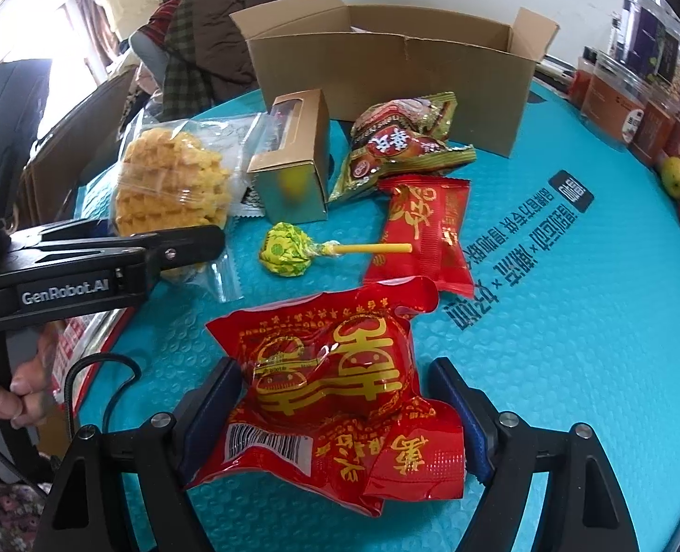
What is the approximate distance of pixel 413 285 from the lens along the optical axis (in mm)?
105

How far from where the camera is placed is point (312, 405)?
0.090 meters

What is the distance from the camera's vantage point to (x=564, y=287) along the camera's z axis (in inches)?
5.02

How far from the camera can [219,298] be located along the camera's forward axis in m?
0.145

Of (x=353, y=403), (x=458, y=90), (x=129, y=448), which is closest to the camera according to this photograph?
(x=129, y=448)

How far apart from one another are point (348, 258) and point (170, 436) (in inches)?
4.62

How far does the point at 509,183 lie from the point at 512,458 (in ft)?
0.594

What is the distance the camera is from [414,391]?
95mm

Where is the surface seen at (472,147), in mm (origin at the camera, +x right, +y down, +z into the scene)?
(74, -72, 137)

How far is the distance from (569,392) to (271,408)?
0.452ft

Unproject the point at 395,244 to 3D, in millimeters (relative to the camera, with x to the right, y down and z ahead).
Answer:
(26, -15, 132)

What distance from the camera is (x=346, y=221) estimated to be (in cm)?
16.5

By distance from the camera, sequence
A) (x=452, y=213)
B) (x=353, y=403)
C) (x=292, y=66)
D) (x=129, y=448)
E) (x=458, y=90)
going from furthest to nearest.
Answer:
1. (x=292, y=66)
2. (x=458, y=90)
3. (x=452, y=213)
4. (x=353, y=403)
5. (x=129, y=448)

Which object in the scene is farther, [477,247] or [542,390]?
[477,247]

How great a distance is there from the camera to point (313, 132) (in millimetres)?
144

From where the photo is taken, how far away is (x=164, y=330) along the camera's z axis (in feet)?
0.455

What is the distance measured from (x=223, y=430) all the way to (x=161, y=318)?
0.090m

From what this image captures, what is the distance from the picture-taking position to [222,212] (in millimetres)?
136

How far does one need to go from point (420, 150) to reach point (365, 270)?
2.92 inches

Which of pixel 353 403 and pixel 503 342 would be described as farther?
pixel 503 342

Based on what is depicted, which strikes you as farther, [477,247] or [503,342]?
[477,247]

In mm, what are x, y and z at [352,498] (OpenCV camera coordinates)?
(4, 65, 65)

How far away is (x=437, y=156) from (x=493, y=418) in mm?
131
